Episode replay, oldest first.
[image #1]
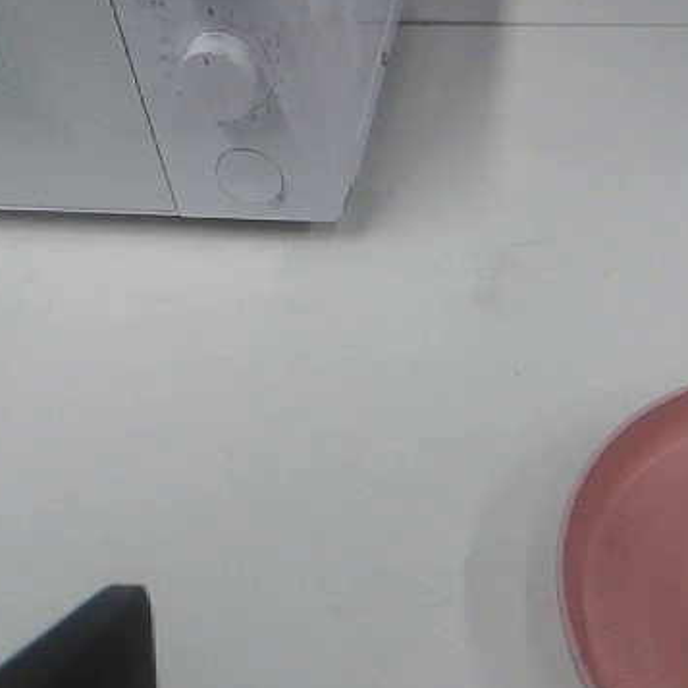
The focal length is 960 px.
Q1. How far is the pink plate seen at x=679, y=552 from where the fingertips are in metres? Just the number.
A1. 0.300

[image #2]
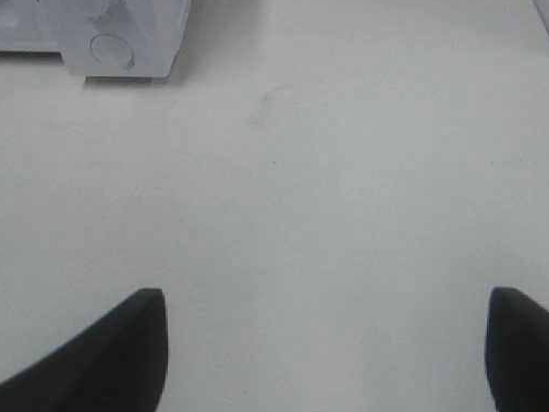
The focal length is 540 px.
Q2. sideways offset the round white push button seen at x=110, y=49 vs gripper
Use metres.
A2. left 0.185

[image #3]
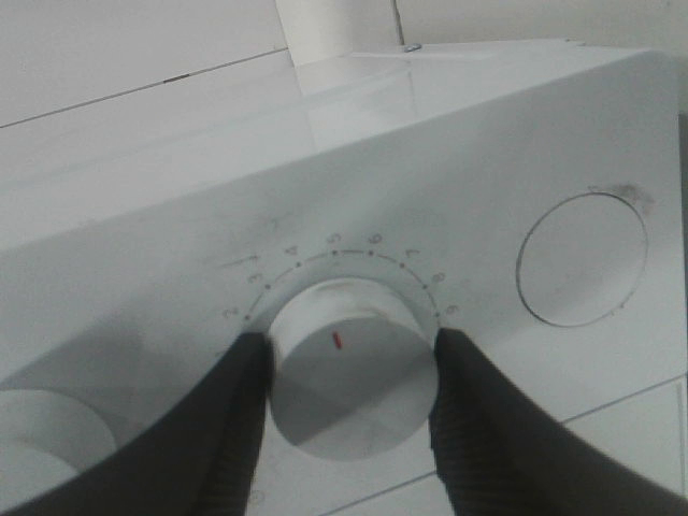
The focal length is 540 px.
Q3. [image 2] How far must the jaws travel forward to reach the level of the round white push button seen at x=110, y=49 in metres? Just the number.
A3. 0.400

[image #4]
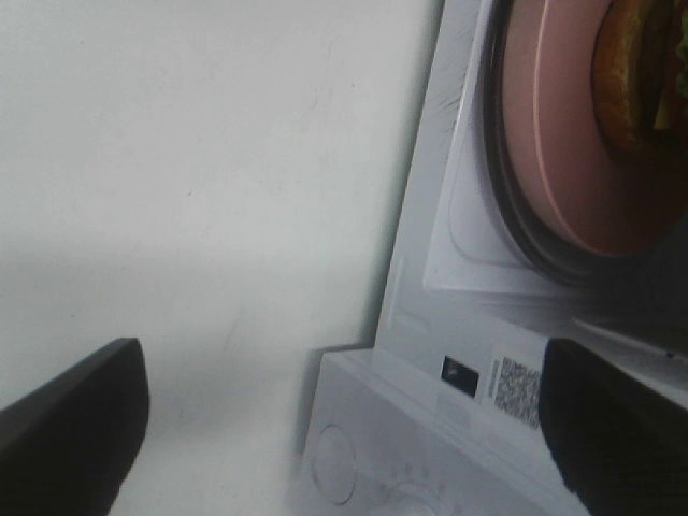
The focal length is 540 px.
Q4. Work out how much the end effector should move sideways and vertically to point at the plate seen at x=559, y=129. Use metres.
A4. right 0.116, up 0.024

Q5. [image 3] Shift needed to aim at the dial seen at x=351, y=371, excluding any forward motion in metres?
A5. right 0.001, up 0.008

